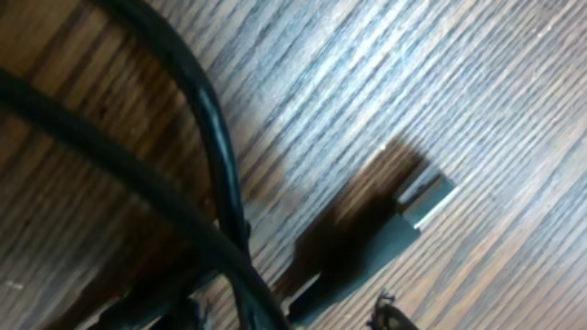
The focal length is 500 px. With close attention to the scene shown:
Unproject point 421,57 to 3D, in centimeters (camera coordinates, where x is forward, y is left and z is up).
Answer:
(10.2, -2.6, 2.2)

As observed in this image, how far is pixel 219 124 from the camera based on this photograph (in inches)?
3.35

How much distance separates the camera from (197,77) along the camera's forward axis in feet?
0.27

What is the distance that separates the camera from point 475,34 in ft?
0.34

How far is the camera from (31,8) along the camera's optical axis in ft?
0.24

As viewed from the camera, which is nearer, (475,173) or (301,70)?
(301,70)

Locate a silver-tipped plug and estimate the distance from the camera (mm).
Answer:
(412, 207), 110 mm

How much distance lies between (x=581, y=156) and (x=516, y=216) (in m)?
0.02

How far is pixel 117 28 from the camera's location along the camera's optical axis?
78 mm

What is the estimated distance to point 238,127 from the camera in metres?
0.10

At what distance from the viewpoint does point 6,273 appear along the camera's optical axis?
9.5 centimetres

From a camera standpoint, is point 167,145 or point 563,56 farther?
point 563,56

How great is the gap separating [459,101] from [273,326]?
0.213 feet

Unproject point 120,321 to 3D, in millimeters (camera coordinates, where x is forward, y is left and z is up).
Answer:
(106, 36, -33)

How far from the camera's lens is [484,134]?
0.12 meters

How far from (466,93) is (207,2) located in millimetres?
62

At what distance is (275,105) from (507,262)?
0.10 meters

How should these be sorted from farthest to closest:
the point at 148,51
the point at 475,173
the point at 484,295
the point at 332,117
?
the point at 484,295 > the point at 475,173 > the point at 332,117 > the point at 148,51
